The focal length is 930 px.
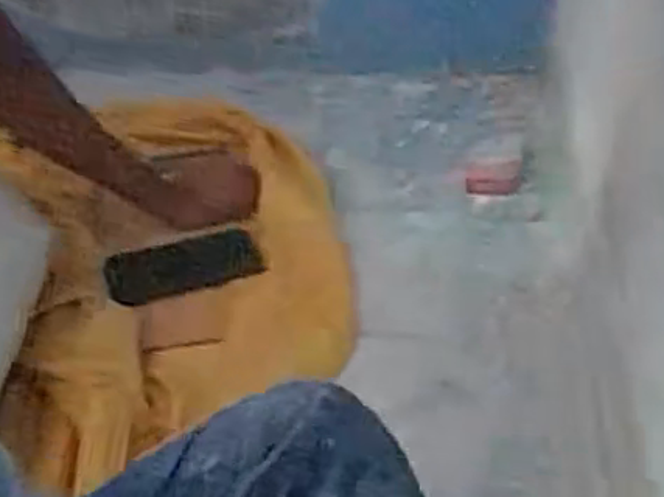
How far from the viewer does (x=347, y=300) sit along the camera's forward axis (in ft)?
3.101

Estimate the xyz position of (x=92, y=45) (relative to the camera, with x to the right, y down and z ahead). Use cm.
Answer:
(-33.6, -28.5, 131.2)

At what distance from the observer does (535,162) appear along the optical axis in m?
1.056

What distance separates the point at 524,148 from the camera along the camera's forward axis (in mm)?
1085

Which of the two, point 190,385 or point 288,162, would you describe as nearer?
point 190,385

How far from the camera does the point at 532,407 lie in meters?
0.795

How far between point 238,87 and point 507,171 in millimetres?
413

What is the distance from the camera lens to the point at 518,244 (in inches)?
38.33

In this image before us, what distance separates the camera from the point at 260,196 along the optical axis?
107.5cm

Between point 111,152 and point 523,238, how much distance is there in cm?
44.3

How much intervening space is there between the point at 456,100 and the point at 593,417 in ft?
1.798

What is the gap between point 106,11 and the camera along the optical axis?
1.269 m

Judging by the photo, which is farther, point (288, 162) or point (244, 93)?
point (244, 93)

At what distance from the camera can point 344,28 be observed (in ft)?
3.991

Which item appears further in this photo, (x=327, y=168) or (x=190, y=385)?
(x=327, y=168)

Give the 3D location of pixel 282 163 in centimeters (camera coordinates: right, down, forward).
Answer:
(-5.9, -10.1, 110.6)

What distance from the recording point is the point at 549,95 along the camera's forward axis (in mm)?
1166

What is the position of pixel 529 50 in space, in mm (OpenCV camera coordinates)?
(254, -255, 1193)

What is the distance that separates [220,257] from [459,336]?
0.270m

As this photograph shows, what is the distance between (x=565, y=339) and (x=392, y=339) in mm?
163

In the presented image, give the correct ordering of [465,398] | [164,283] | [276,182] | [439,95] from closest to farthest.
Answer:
[465,398] → [164,283] → [276,182] → [439,95]

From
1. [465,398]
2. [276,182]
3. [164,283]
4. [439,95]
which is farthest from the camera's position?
[439,95]

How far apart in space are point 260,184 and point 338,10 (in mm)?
268
